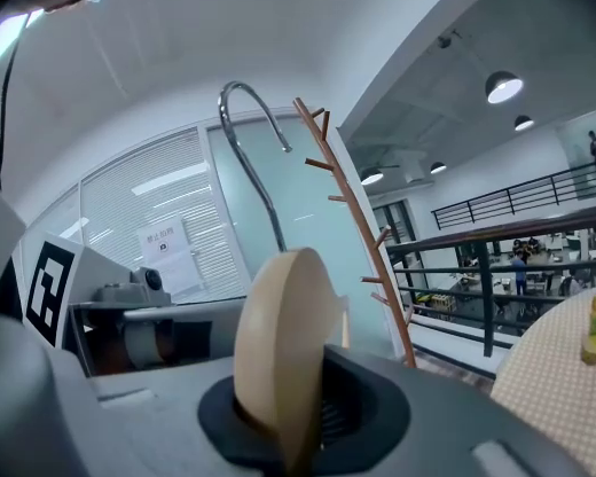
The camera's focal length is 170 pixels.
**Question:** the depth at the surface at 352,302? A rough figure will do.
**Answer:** approx. 4 feet

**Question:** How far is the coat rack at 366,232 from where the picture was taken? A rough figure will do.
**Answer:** approx. 2 feet

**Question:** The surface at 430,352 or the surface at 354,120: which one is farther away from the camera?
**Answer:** the surface at 354,120

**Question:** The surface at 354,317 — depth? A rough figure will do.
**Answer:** approx. 4 feet

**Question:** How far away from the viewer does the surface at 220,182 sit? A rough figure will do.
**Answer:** approx. 4 feet

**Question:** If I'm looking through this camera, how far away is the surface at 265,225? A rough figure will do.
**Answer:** approx. 4 feet

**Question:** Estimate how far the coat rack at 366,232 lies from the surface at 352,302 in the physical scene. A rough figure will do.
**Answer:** approx. 3 feet

